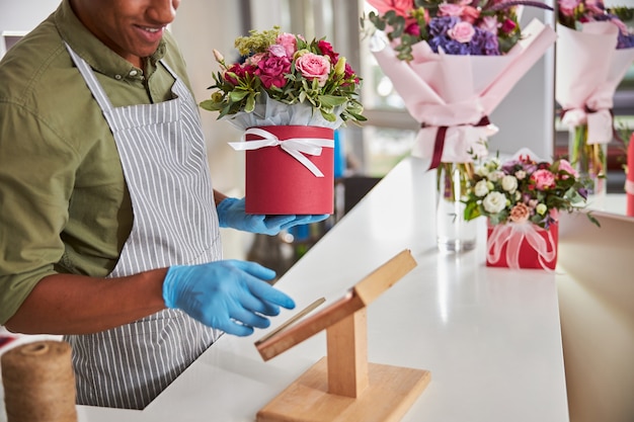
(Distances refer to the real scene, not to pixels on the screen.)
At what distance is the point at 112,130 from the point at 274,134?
311 mm

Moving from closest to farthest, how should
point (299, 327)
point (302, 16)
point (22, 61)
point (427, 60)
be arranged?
point (299, 327)
point (22, 61)
point (427, 60)
point (302, 16)

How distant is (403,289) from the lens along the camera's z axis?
1.82m

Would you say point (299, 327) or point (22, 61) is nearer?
point (299, 327)

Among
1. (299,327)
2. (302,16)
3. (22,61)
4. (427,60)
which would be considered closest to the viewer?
(299,327)

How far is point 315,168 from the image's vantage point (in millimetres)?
1505

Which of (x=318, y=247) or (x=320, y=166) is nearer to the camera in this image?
(x=320, y=166)

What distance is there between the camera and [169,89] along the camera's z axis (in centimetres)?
163

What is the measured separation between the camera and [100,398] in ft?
5.05

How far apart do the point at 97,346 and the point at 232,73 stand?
2.00ft

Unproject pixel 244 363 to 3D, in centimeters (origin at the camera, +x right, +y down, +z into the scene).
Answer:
(-13, 28, 138)

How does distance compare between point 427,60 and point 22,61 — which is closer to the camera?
point 22,61

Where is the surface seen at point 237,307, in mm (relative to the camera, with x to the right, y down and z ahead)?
(-126, 152, 1194)

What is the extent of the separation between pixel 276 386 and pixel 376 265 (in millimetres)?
820

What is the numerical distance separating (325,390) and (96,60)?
73cm

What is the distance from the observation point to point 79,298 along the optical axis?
1251 mm

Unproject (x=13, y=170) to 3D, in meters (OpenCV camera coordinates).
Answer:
(-0.49, -0.07, 1.21)

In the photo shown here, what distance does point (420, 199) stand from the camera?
289 cm

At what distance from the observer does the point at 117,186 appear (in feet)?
4.57

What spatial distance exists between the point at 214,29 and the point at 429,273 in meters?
3.30

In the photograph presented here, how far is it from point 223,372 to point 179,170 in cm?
44

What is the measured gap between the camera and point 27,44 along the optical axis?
1379 millimetres

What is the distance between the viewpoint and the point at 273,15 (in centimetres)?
549
